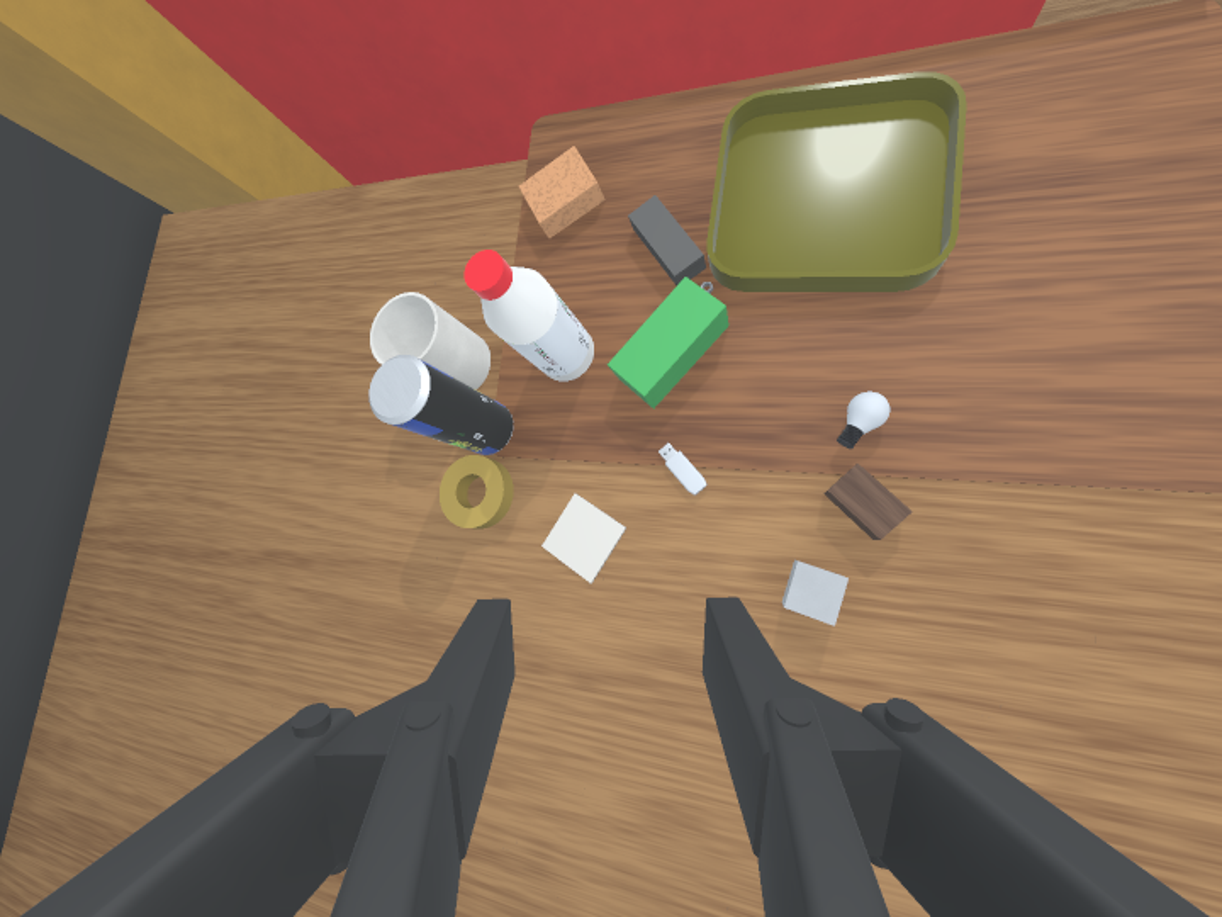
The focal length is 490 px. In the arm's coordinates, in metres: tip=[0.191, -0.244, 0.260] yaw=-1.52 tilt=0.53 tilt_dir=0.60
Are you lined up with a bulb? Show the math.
Bulb: pixel (863, 416)
Spot straight below the gripper: (719, 569)
Gap right in the picture ≈ 0.111 m
Gap up in the picture ≈ 0.113 m
Picture right, in the arm's axes = (cos(yaw), sin(yaw)) = (cos(-1.52), sin(-1.52)) = (0.051, -0.999)
Picture up, in the arm's axes = (-sin(yaw), cos(yaw)) = (0.999, 0.051)
Move = gap right * picture right + gap up * picture up = 0.111 * (0.051, -0.999) + 0.113 * (0.999, 0.051) = (0.119, -0.105) m
Goal = tip + move = (0.191, -0.244) + (0.119, -0.105) = (0.310, -0.349) m
Length of the move = sqrt(0.119^2 + (-0.105)^2) = 0.159 m
Lined up (within 0.02 m)? 0.159 >= 0.02, so no
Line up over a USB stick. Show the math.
USB stick: pixel (683, 469)
Spot straight below the gripper: (719, 569)
Gap right in the picture ≈ -0.026 m
Gap up in the picture ≈ 0.082 m
Picture right, in the arm's axes = (cos(yaw), sin(yaw)) = (cos(-1.52), sin(-1.52)) = (0.051, -0.999)
Picture up, in the arm's axes = (-sin(yaw), cos(yaw)) = (0.999, 0.051)
Move = gap right * picture right + gap up * picture up = -0.026 * (0.051, -0.999) + 0.082 * (0.999, 0.051) = (0.081, 0.030) m
Goal = tip + move = (0.191, -0.244) + (0.081, 0.030) = (0.272, -0.214) m
Length of the move = sqrt(0.081^2 + 0.030^2) = 0.086 m
Lined up before the move (within 0.02 m)? 0.086 >= 0.02, so no
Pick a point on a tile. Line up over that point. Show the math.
Tile: pixel (584, 537)
Spot straight below the gripper: (719, 569)
Gap right in the picture ≈ -0.116 m
Gap up in the picture ≈ 0.027 m
Picture right, in the arm's axes = (cos(yaw), sin(yaw)) = (cos(-1.52), sin(-1.52)) = (0.051, -0.999)
Picture up, in the arm's axes = (-sin(yaw), cos(yaw)) = (0.999, 0.051)
Move = gap right * picture right + gap up * picture up = -0.116 * (0.051, -0.999) + 0.027 * (0.999, 0.051) = (0.021, 0.117) m
Goal = tip + move = (0.191, -0.244) + (0.021, 0.117) = (0.212, -0.127) m
Length of the move = sqrt(0.021^2 + 0.117^2) = 0.119 m
Lined up before the move (within 0.02 m)? 0.119 >= 0.02, so no
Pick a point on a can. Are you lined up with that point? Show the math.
Can: pixel (438, 406)
Spot straight below the gripper: (719, 569)
Gap right in the picture ≈ -0.190 m
Gap up in the picture ≈ 0.122 m
Picture right, in the arm's axes = (cos(yaw), sin(yaw)) = (cos(-1.52), sin(-1.52)) = (0.051, -0.999)
Picture up, in the arm's axes = (-sin(yaw), cos(yaw)) = (0.999, 0.051)
Move = gap right * picture right + gap up * picture up = -0.190 * (0.051, -0.999) + 0.122 * (0.999, 0.051) = (0.112, 0.196) m
Goal = tip + move = (0.191, -0.244) + (0.112, 0.196) = (0.303, -0.048) m
Length of the move = sqrt(0.112^2 + 0.196^2) = 0.226 m
Lined up (within 0.02 m)? 0.226 >= 0.02, so no
